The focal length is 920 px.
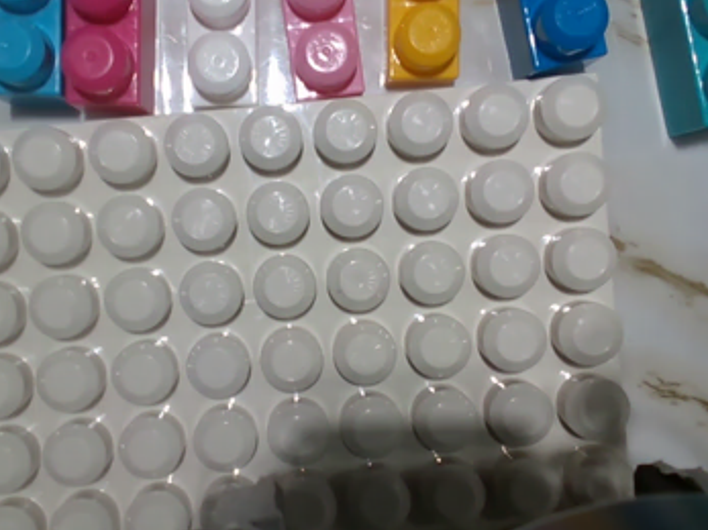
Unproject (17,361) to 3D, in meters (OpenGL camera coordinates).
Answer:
(-0.143, -0.041, -0.384)

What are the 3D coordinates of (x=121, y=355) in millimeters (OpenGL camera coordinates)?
(-99, -39, -388)

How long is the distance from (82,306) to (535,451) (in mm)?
204

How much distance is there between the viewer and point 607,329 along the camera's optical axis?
399 millimetres

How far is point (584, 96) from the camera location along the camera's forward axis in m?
0.39

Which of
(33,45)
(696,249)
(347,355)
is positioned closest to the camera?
(33,45)

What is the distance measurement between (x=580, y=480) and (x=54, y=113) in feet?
0.93

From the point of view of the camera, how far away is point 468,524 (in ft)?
1.31

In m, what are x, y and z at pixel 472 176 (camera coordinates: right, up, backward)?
(0.050, 0.038, -0.400)

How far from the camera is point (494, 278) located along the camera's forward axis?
0.40 meters

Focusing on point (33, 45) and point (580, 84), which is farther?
point (580, 84)

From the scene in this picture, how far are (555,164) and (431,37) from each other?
2.94 inches

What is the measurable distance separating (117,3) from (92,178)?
7.4cm

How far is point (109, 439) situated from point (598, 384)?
211mm

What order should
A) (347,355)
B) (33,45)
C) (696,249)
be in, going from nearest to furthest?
(33,45), (347,355), (696,249)

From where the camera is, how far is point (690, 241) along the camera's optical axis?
0.44 metres

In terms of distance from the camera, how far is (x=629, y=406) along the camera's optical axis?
1.432 ft

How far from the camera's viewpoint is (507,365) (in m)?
0.40

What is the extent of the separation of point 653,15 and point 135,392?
0.922 ft

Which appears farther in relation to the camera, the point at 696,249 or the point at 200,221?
the point at 696,249

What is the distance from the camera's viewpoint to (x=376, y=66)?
422 millimetres

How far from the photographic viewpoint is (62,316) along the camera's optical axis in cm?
38.1
